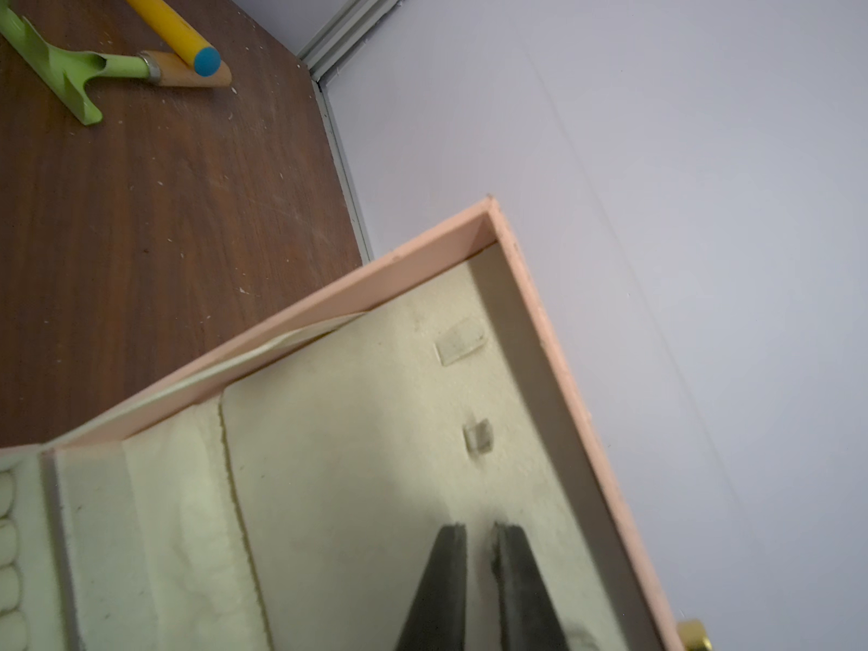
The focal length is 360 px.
If a bug swapped left and right in a detector, which object would it wrongly call the right one, the raised lid seen at column 551, row 350 or the green toy rake seen at column 72, row 68?
Answer: the green toy rake
With a depth crop keeping only points farther than some threshold, which of the raised lid seen at column 551, row 350 or the green toy rake seen at column 72, row 68 could be kept while the other is removed?
Answer: the green toy rake
If this scene were split into depth-ordered layers for compositing, would the layer for the green toy rake seen at column 72, row 68 sit below the layer for the raised lid seen at column 551, row 350?
Answer: yes
To push the green toy rake seen at column 72, row 68 closer to the raised lid seen at column 551, row 350, which way in the camera image should the gripper shove it, right or left?
Answer: right
